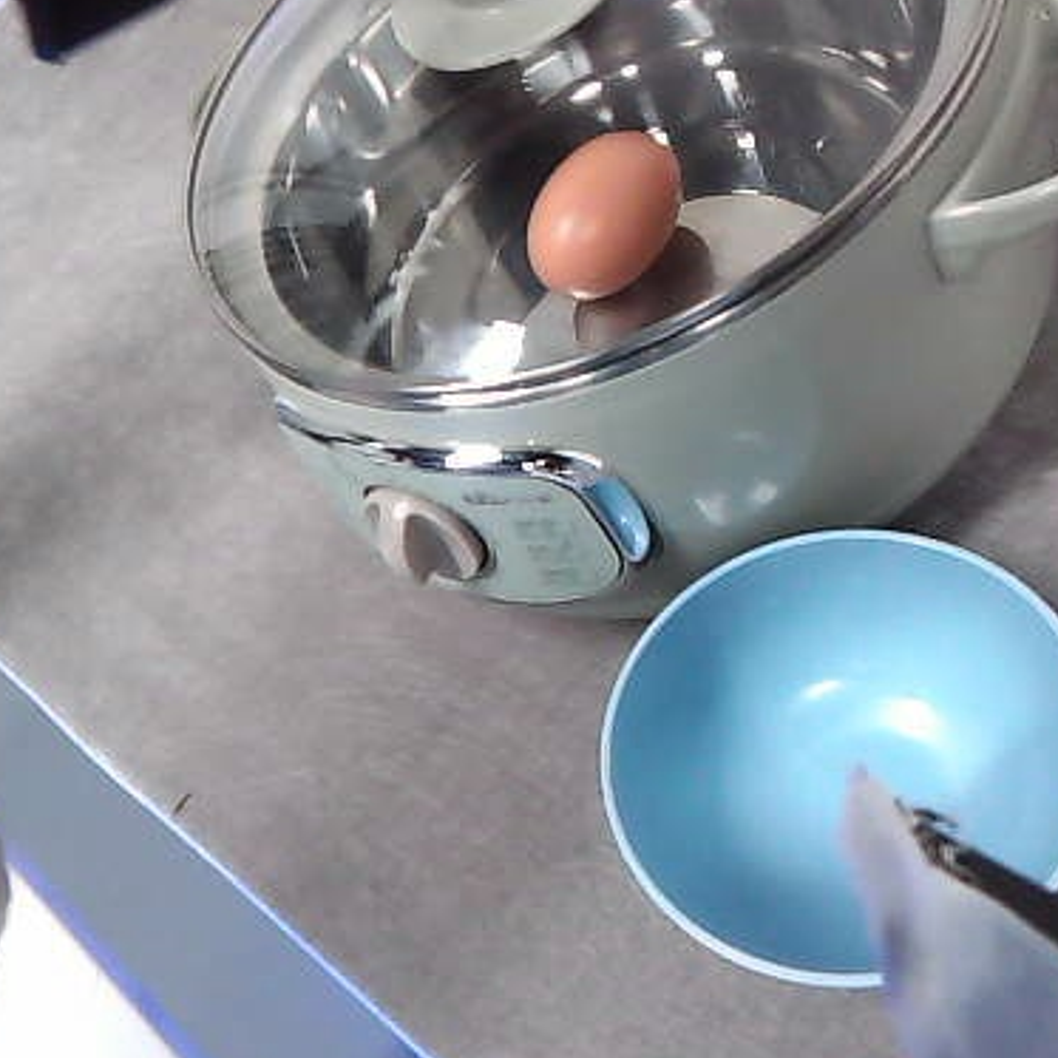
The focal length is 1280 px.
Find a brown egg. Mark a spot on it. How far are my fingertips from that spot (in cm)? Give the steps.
Where the fingertips would meet: at (435, 832), depth ≈ 13.4 cm
Brown egg: at (605, 208), depth ≈ 39.2 cm
Forward = object depth - fingertip depth = 39.2 - 13.4 = 25.8 cm
Right of the fingertips ≈ 5.2 cm
Down from the fingertips ≈ -14.2 cm
Straight-line distance = sqrt(forward^2 + right^2 + down^2) = sqrt(25.8^2 + 5.2^2 + (-14.2)^2) = 29.9 cm
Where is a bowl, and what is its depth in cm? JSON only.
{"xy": [826, 653], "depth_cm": 36.8}
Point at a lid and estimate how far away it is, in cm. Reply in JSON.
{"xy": [795, 49], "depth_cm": 41.5}
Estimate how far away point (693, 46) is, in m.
0.43
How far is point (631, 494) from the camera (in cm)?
33.7
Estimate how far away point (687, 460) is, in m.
0.33
